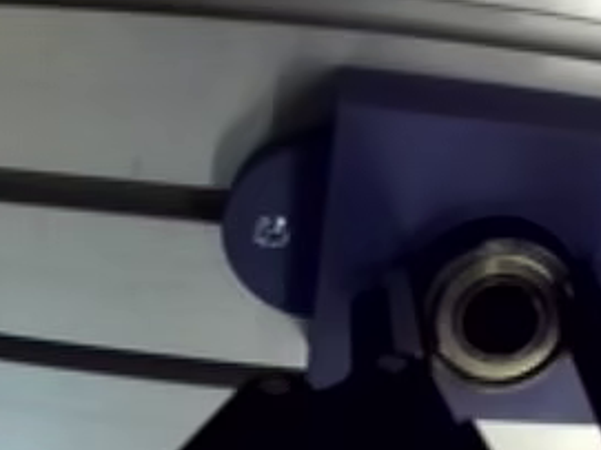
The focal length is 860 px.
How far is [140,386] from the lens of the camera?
22.7 cm

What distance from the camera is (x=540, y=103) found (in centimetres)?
17.4

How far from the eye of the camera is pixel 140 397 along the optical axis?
22.9cm

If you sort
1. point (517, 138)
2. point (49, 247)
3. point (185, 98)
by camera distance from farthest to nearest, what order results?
point (49, 247)
point (185, 98)
point (517, 138)

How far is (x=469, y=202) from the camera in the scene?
0.557 feet

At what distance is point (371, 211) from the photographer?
0.561 ft

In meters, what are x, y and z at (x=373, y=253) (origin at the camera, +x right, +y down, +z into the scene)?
(0.015, 0.006, 0.176)

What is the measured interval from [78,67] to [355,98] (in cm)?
6.5

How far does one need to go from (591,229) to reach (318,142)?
6.1 cm

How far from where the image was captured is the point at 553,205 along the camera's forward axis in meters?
0.169

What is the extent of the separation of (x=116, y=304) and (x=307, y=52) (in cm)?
8.2

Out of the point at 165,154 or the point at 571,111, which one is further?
the point at 165,154

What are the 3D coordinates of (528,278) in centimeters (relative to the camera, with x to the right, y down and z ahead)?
(4.6, 1.1, 16.7)

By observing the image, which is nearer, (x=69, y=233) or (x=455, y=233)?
(x=455, y=233)

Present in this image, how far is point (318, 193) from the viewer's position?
18.5 centimetres

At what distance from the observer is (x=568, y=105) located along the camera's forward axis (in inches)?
6.83

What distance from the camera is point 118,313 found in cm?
21.6

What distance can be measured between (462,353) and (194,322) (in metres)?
0.074

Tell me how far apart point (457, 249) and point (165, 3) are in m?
0.083

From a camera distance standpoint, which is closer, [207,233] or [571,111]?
[571,111]

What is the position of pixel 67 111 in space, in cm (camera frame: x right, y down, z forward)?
(-5.4, -2.6, 19.0)

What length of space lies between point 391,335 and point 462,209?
0.116ft

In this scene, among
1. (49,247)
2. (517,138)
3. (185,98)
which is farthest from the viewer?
(49,247)
